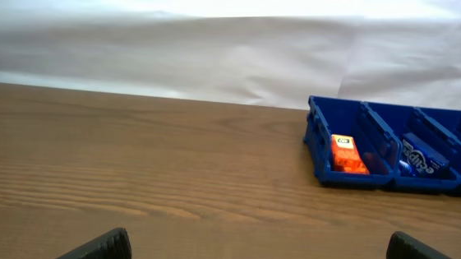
Along the tool's pointing axis, how far past the tip is the blue tray @ (369, 117) in cm? 36 centimetres
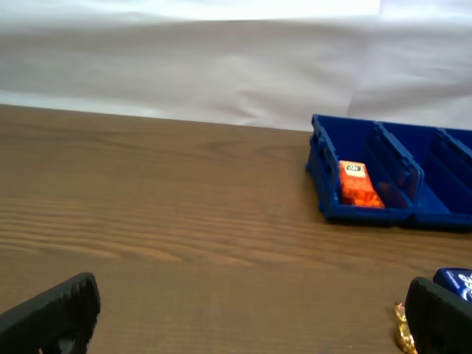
Along the tool's pointing axis, how far past the tip is the orange box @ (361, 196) in cm? 28 centimetres
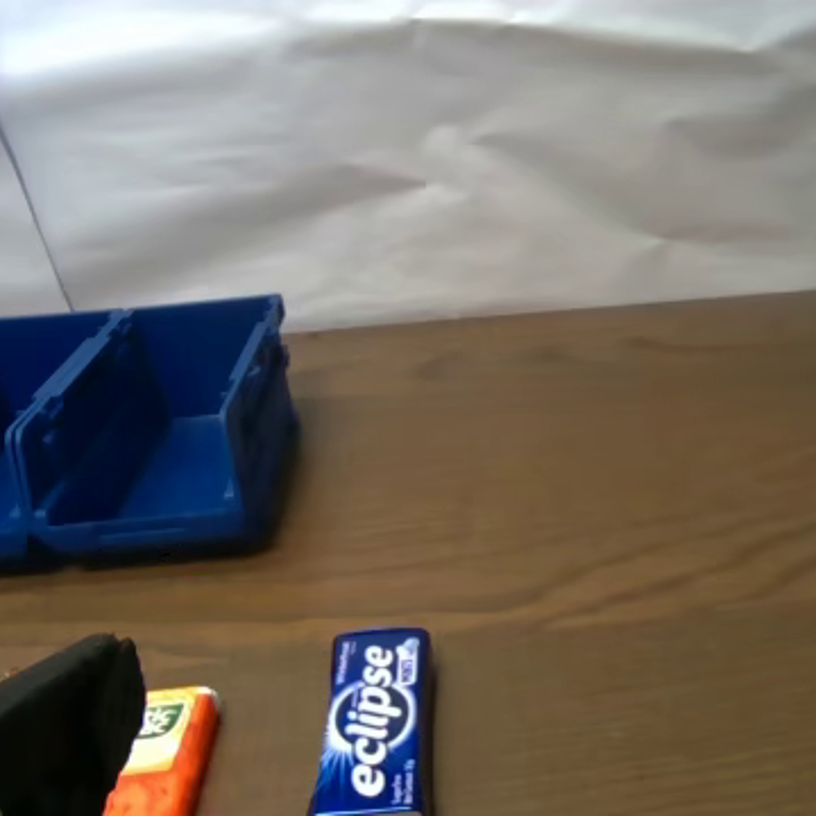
Along the tool's pointing axis, how far past the tip is the blue pack @ (375, 780) in cm? 8 centimetres
